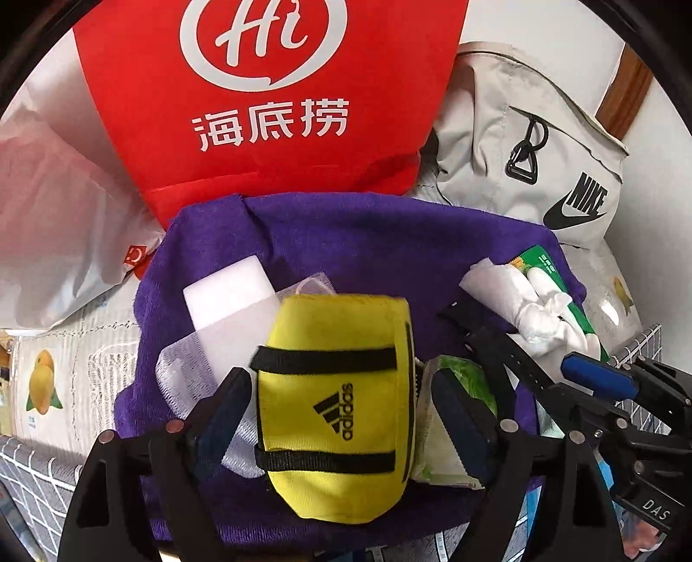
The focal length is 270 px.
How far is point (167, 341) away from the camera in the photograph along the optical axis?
0.430 ft

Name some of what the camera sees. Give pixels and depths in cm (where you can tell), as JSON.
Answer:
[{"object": "white plastic bag", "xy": [56, 216]}, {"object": "purple towel", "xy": [368, 242], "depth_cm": 19.7}, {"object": "red paper bag", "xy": [268, 87], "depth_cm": 10.7}, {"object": "grey Nike bag", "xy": [532, 143], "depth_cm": 15.5}, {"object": "white sponge", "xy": [229, 303], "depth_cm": 13.3}]

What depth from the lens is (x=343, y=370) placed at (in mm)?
110

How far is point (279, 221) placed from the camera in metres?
0.18

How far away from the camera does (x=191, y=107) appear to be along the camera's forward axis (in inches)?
4.13

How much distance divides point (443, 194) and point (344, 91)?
156mm

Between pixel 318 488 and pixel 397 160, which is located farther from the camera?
pixel 397 160

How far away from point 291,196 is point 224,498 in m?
0.19

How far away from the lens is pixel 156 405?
11.0 cm

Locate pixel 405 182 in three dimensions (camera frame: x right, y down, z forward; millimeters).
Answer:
(53, -97, 200)

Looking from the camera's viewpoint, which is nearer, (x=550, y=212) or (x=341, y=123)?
(x=341, y=123)

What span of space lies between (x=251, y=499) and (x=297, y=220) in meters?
0.18

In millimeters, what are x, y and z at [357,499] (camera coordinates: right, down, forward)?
(7, 90, 95)

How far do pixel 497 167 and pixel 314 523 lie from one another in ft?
0.90

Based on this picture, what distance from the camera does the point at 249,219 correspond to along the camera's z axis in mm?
170

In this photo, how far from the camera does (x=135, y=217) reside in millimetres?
173

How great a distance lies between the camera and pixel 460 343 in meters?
0.17

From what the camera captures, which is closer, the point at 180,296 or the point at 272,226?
the point at 180,296
